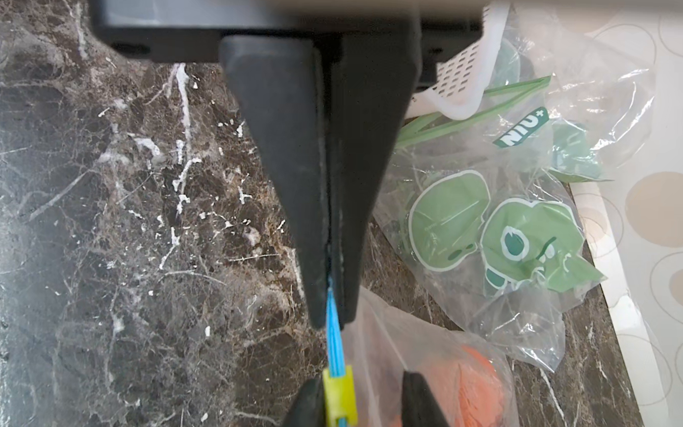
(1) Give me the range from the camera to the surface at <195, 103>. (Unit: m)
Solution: ~0.308 meters
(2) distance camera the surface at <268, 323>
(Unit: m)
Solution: ~0.299 meters
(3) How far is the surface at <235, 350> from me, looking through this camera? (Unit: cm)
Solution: ~28.5 centimeters
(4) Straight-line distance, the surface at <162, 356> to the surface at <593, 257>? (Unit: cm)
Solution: ~63.3 centimeters
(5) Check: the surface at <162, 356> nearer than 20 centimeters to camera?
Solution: Nope
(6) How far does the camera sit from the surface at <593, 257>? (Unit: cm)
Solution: ~55.8 centimeters
